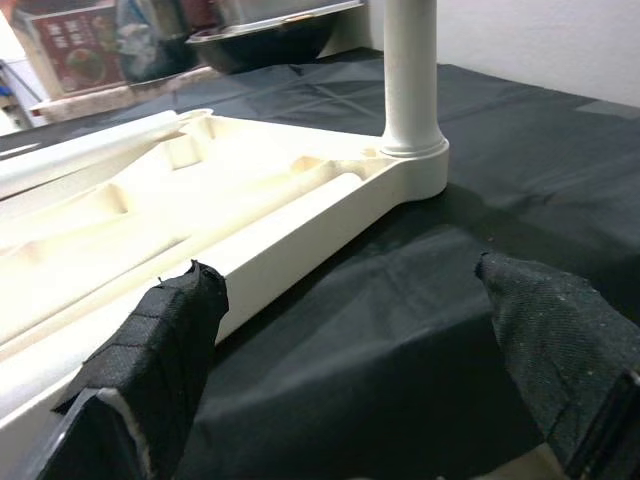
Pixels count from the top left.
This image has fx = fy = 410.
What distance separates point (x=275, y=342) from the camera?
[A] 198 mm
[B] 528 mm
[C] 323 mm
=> A
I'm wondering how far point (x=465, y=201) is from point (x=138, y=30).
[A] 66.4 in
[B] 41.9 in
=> B
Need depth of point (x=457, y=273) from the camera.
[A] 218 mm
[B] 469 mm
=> A
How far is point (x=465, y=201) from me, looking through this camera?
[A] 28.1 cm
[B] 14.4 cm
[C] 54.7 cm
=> A
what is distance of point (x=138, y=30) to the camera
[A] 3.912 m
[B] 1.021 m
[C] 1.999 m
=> B
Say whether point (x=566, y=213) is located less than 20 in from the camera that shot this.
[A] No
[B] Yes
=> B
